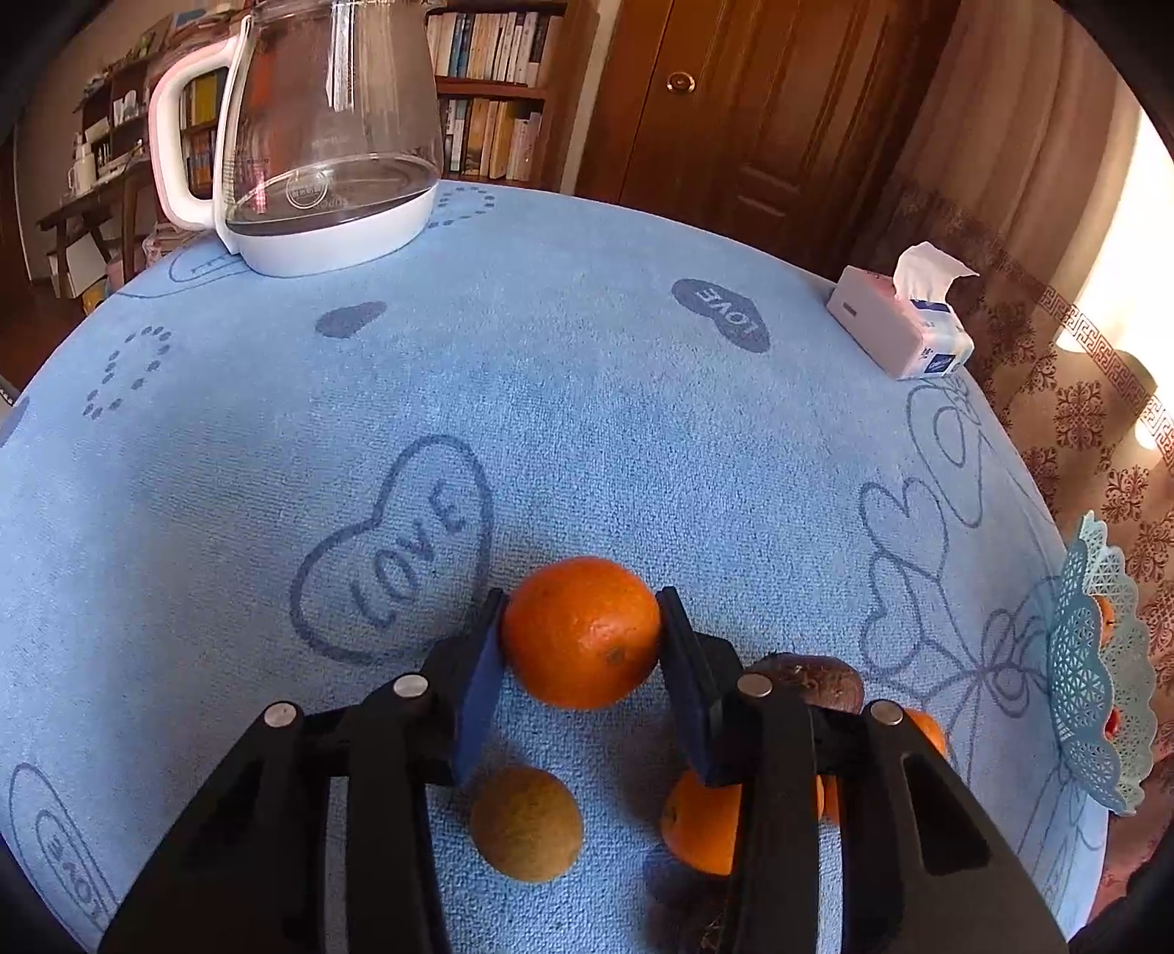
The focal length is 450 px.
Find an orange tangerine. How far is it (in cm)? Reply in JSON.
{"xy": [582, 633], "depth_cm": 9.3}
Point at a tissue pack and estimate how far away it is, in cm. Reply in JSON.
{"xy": [899, 323], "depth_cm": 25.5}
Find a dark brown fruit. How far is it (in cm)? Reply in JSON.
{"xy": [808, 679], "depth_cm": 9.2}
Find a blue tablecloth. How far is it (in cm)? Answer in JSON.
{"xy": [588, 412], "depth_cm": 17.7}
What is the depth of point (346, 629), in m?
0.110
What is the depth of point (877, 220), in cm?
78.2
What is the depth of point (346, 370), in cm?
16.3
